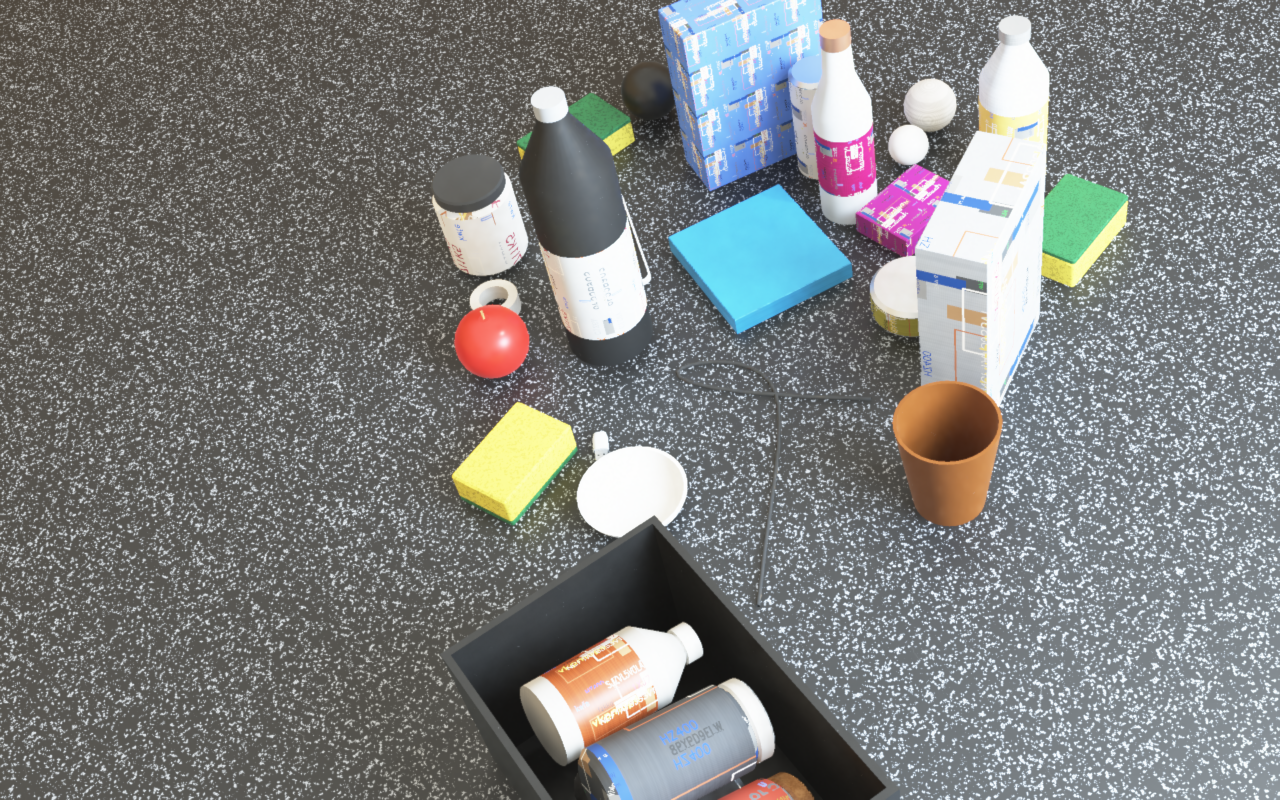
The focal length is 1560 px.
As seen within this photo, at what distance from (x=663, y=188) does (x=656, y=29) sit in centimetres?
29.1

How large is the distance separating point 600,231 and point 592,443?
21.1cm

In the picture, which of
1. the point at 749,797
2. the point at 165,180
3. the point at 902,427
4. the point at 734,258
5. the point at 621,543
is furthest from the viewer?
the point at 165,180

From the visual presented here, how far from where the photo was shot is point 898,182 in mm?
1646

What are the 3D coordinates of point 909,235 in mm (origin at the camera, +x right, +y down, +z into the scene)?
(275, -168, 1594)

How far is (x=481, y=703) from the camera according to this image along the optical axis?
1.16m

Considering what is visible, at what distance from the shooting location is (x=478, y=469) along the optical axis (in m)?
1.48

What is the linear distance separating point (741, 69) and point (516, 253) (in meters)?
0.31

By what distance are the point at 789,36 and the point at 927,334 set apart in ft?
1.35

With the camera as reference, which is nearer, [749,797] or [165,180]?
[749,797]

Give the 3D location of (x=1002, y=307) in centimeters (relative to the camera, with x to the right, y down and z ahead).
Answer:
(31.8, -8.1, 137.3)

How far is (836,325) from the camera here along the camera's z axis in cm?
156.8

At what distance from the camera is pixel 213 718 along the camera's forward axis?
4.565 ft

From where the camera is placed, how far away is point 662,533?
123.0 cm

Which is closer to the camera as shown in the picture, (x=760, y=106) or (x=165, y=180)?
(x=760, y=106)

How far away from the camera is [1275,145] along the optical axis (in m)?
1.63

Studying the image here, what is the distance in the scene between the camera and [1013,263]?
1.37 m

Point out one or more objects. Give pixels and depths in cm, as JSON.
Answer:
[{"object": "ball", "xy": [908, 145], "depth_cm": 166.8}, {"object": "bottle", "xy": [584, 235], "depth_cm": 144.7}]
